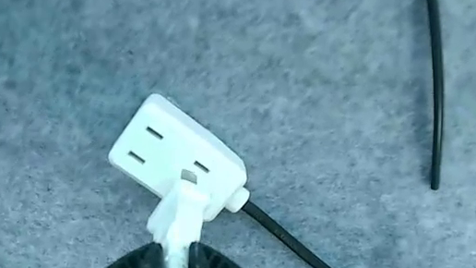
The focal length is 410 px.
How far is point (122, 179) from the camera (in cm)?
17.9
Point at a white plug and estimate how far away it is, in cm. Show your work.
Position in the image: (161, 143)
Edges: (128, 123), (242, 205)
Span in the image = √((242 − 128)² + (205 − 123)²) = 140 px
Real span ≈ 5.5 cm
Depth = focal length × real span ÷ span in the image = 410 × 5.5 ÷ 140 = 16.1 cm
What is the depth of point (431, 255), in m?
0.185
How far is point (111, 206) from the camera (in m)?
0.184
